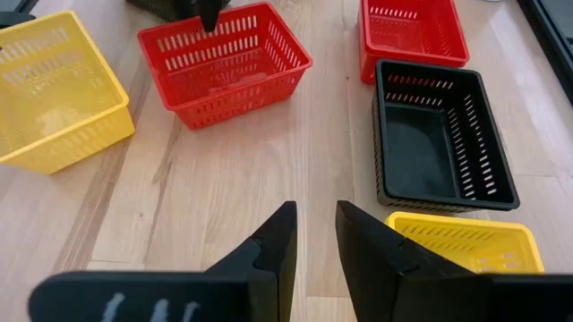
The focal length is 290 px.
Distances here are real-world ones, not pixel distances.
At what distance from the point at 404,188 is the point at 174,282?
11.43 inches

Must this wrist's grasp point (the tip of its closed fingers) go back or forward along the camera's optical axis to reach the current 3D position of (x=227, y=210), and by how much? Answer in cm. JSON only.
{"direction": "forward", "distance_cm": 16.1}

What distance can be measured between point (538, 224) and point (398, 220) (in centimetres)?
18.3

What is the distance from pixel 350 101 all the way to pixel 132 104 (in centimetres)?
24.7

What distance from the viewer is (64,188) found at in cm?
26.8

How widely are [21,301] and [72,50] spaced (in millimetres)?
256

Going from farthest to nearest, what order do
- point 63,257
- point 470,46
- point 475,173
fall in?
point 470,46, point 475,173, point 63,257

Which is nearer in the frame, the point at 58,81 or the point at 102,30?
the point at 58,81

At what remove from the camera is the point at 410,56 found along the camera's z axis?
0.31m

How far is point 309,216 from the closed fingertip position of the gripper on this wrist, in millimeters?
168

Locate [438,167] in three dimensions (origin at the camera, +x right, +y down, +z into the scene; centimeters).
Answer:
(16.1, 0.5, 30.8)

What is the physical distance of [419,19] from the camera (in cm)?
41.3

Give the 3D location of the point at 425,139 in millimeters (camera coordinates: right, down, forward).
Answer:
(156, -26, 324)

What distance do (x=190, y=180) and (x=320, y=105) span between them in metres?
0.17

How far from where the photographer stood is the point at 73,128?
0.777 feet

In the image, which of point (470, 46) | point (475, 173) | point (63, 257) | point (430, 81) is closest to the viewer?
point (63, 257)

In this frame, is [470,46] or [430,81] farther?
[470,46]

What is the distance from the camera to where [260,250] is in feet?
0.22

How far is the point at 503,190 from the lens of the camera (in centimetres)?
24.5

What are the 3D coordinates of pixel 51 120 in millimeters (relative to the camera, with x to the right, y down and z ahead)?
(-245, -45, 299)

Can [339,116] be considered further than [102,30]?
No

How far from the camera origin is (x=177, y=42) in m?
0.32

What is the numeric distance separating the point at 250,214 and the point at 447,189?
7.92 inches

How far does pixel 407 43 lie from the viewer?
1.295 feet

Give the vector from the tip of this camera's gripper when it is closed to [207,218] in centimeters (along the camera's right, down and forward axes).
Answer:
(-8.3, 3.2, 15.6)

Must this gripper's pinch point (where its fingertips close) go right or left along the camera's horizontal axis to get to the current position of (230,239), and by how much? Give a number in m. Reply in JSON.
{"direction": "left", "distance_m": 0.061}

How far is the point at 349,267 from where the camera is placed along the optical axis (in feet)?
0.29
